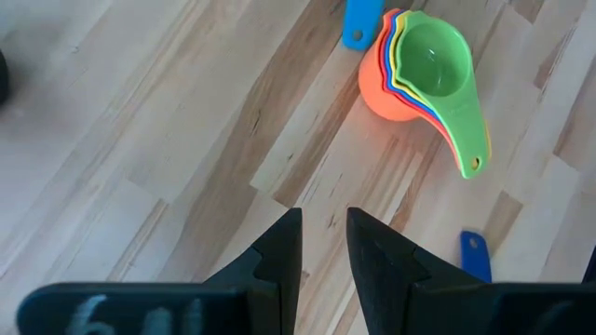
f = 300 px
Q: Align with the green measuring cup near (433, 55): left or right?
A: right
Q: Given the wrist camera frame, should the end effector be moved up or down to point directly at the green measuring cup near (433, 55)?
A: up
